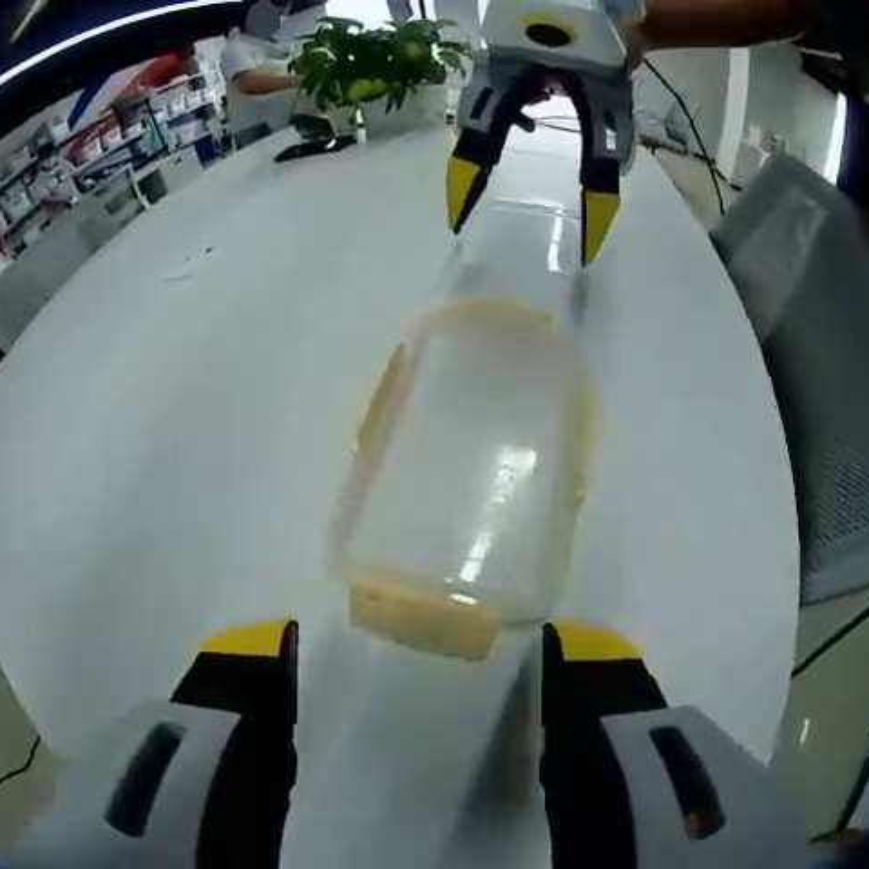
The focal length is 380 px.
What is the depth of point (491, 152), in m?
0.169
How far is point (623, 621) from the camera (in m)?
0.141
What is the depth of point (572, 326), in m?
0.236
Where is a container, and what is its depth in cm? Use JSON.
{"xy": [451, 538], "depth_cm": 17.1}
